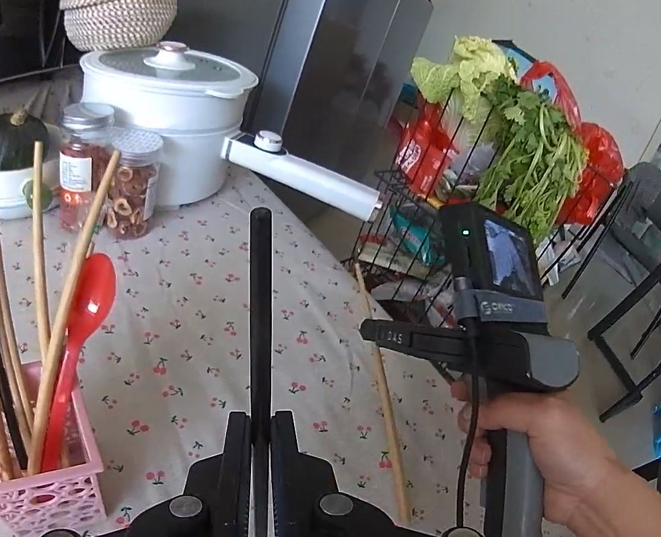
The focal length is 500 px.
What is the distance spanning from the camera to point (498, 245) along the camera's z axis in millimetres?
256

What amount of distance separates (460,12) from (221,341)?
9.494 ft

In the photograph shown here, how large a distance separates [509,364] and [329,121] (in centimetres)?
81.7

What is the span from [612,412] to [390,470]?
1235 mm

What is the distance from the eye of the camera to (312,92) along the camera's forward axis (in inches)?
29.51

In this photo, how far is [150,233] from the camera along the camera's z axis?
466 millimetres

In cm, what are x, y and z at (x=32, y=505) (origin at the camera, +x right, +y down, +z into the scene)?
(-15.7, 12.5, 15.2)

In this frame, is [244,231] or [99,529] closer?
[99,529]

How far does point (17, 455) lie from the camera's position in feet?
0.561

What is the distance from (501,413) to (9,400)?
28.2 cm

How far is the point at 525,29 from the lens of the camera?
7.326ft

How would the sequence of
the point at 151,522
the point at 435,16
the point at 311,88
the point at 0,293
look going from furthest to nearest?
the point at 435,16
the point at 311,88
the point at 0,293
the point at 151,522

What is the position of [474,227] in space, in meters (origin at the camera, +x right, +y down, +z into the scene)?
(0.091, -0.027, 0.250)

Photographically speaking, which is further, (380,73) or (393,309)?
(380,73)

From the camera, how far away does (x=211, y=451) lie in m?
0.289

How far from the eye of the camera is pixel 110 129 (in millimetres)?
376

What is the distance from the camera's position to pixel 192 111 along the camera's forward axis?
42.9cm

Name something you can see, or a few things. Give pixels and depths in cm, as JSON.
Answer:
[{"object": "pink holder", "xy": [34, 484], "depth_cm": 13.6}, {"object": "red spoon", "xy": [86, 303], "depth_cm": 18.4}, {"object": "black chopstick", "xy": [259, 330], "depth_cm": 10.5}, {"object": "cherry-print tablecloth", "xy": [180, 296], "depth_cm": 40.8}, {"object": "white pot", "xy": [167, 128], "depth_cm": 42.6}]
